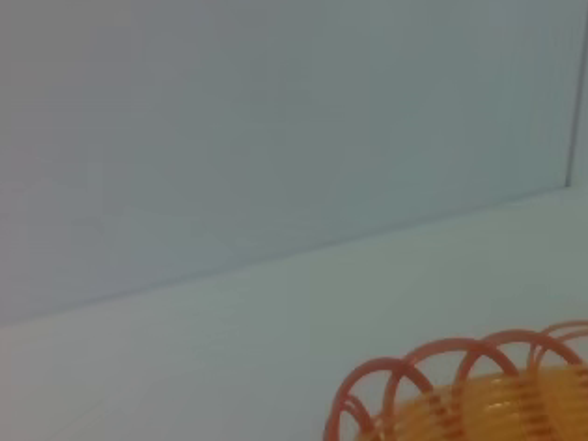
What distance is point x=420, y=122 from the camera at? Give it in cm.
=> Roughly 57.0 cm from the viewpoint.
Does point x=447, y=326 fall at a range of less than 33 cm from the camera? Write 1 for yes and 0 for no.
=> 0
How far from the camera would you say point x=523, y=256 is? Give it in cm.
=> Its depth is about 55.9 cm.
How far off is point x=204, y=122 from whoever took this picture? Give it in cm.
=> Its depth is about 48.7 cm.
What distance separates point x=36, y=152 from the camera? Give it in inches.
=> Roughly 17.4 in.
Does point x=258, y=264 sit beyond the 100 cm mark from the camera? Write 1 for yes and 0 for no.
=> 0
